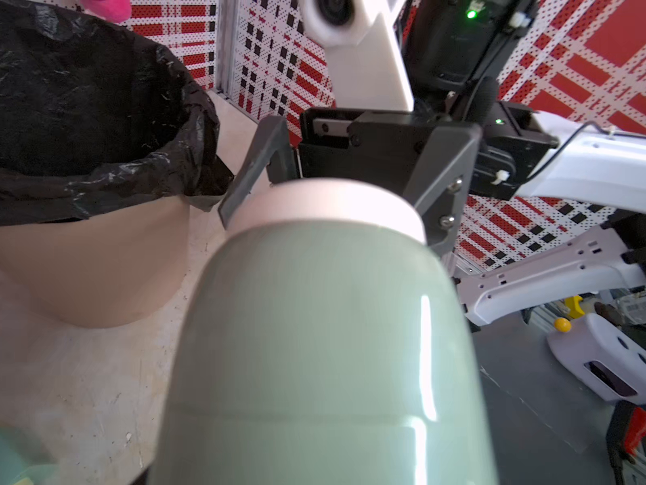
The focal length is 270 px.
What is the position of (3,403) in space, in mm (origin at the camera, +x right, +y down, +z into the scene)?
(-366, 172, 302)

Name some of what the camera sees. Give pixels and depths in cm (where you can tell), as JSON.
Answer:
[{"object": "pale green pencil sharpener", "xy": [323, 336]}, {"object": "black bag", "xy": [50, 105], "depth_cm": 29.8}]

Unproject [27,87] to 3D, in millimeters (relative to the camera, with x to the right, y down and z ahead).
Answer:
(-314, -153, 278)

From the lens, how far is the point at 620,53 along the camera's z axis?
17.29 inches

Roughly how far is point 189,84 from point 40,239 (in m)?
0.182

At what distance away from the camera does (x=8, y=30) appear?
0.817 ft

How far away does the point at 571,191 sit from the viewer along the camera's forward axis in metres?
0.257

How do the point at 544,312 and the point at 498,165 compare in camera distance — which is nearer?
the point at 498,165

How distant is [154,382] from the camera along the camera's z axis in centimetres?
36.4

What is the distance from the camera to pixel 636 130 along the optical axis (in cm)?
47.7

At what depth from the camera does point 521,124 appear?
252mm

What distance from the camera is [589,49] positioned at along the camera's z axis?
1.482ft

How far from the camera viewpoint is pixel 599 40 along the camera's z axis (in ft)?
1.449

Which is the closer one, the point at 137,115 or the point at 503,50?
the point at 503,50

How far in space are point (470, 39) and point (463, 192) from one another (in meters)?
0.118

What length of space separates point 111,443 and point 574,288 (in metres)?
0.601

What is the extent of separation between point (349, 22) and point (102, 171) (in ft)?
0.587

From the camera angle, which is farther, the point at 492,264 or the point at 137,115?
the point at 492,264
